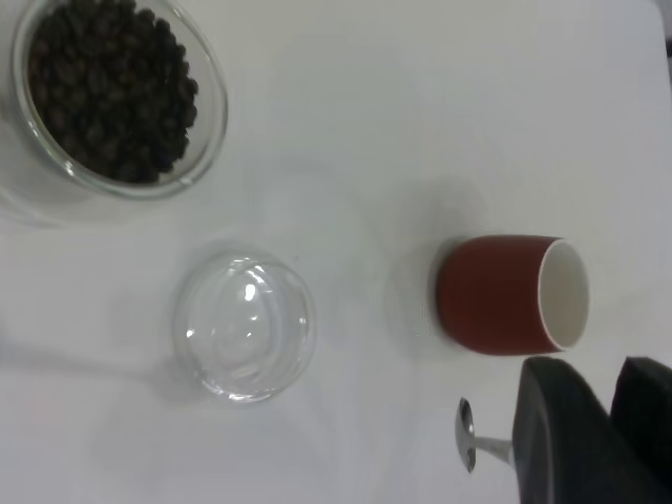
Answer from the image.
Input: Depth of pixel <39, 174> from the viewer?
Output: 30.0 cm
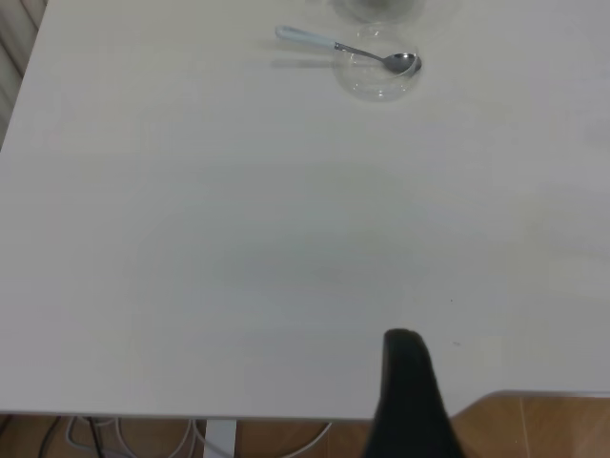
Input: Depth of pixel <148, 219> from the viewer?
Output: 51.5 cm
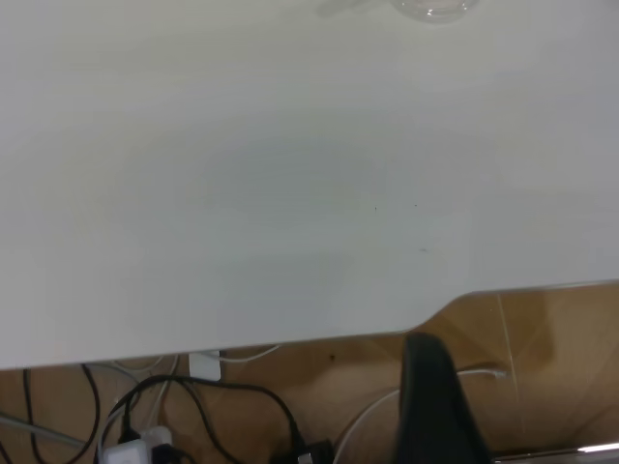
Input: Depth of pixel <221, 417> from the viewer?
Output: 119.9 cm
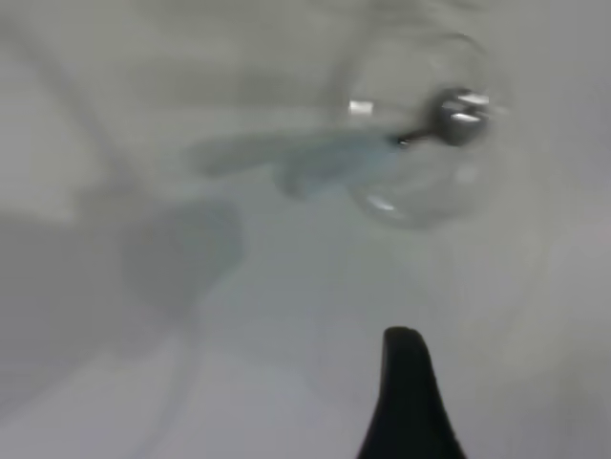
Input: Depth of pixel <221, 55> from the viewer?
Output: 20.5 cm
